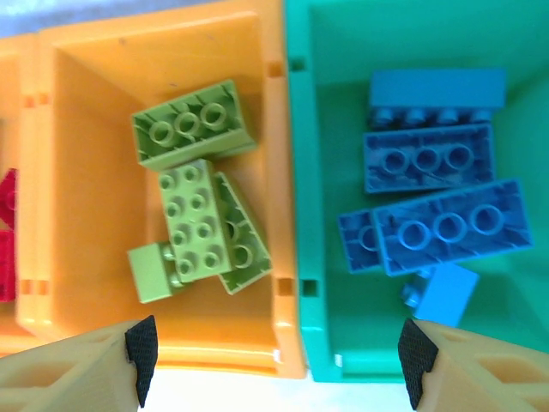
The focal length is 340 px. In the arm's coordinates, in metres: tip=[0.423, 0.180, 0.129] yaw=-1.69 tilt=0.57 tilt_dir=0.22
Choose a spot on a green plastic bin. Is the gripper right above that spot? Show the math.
Green plastic bin: at (343, 313)
Spot straight below the gripper: (297, 308)
Gap right in the picture ≈ 0.017 m
Gap up in the picture ≈ -0.017 m
Picture right, in the arm's axes = (cos(yaw), sin(yaw)) = (cos(-1.69), sin(-1.69)) = (-0.119, -0.993)
Picture up, in the arm's axes = (-sin(yaw), cos(yaw)) = (0.993, -0.119)
Move = gap right × picture right + gap up × picture up = 0.017 × (-0.119, -0.993) + (-0.017) × (0.993, -0.119) = (-0.019, -0.015) m
New position = tip + move = (0.423, 0.180) + (-0.019, -0.015) = (0.404, 0.165) m
Length of the move = √((-0.019)² + (-0.015)²) = 0.024 m
Lined up (within 0.02 m)? 0.024 ≥ 0.02, so no
